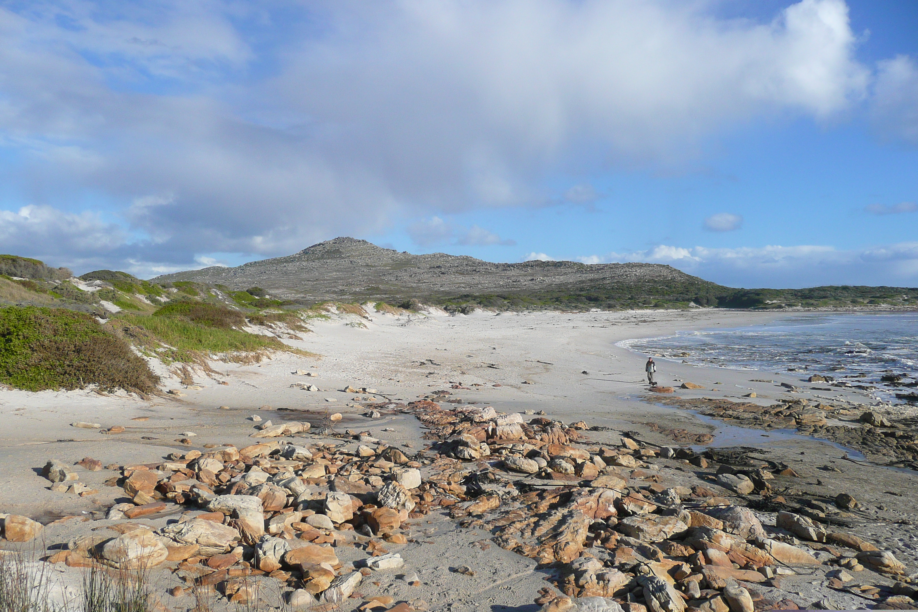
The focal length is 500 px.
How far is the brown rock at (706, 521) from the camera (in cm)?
540.2
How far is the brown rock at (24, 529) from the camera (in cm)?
415.2
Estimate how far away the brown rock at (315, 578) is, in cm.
408.6
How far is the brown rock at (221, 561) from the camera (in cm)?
420.7
